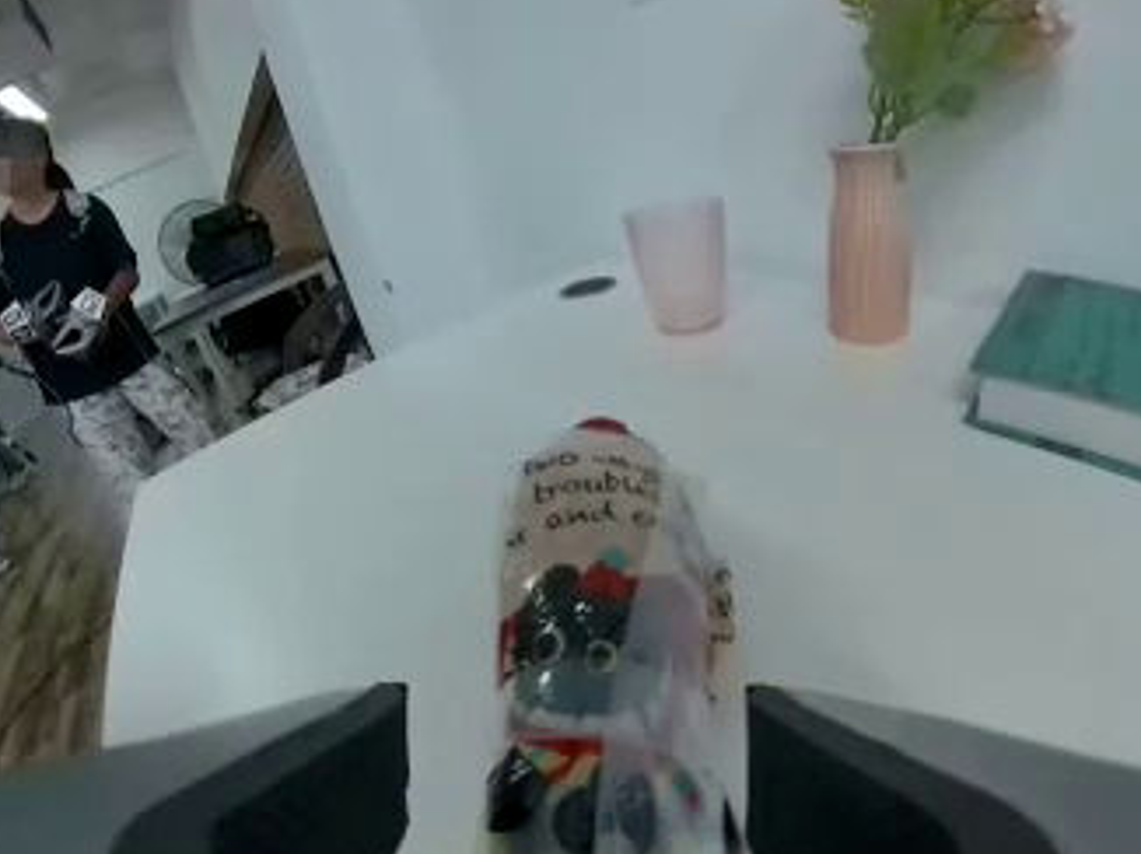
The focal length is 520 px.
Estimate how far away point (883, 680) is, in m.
0.150
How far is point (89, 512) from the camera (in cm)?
226.8
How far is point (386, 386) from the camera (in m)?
0.479
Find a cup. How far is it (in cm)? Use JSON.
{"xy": [673, 239], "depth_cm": 37.3}
